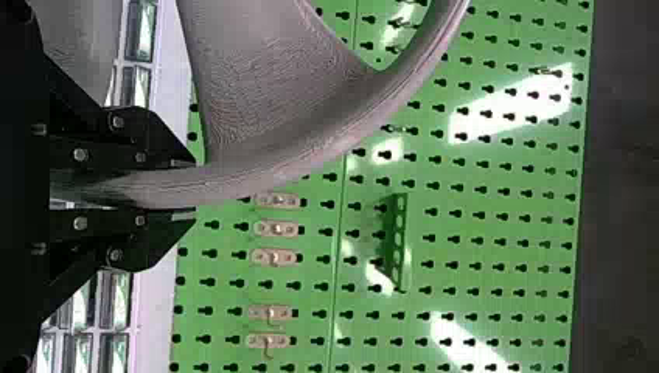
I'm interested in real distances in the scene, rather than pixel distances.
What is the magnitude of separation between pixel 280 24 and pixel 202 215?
0.505 meters

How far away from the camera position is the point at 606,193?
0.771 metres

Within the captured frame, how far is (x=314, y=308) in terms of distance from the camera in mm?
606

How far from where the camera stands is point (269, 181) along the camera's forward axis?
11.7 cm

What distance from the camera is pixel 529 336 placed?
0.665m

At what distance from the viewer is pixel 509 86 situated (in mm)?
661

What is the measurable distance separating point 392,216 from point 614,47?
68.0 centimetres

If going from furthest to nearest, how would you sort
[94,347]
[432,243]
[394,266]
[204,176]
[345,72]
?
[432,243]
[394,266]
[94,347]
[345,72]
[204,176]

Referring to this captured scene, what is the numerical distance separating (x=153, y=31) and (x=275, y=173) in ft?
1.380

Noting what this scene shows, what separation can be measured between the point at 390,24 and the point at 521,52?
10.62 inches

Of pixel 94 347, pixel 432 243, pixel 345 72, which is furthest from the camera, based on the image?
pixel 432 243

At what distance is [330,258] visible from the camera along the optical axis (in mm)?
611

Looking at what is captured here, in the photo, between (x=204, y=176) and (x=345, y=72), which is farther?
(x=345, y=72)

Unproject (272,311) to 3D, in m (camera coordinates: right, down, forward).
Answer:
(-0.103, 0.215, 0.591)

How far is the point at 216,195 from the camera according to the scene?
0.117 meters

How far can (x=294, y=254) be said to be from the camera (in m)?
0.601

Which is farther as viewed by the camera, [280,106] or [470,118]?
[470,118]

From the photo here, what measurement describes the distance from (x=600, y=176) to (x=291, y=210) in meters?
0.718

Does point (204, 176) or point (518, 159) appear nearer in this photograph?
point (204, 176)

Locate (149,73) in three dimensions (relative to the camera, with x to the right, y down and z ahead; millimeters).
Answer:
(-231, -148, 426)

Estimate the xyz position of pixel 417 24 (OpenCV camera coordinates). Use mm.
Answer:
(164, -315, 635)

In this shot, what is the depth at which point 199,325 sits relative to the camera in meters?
0.579

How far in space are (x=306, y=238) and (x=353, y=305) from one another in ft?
0.496
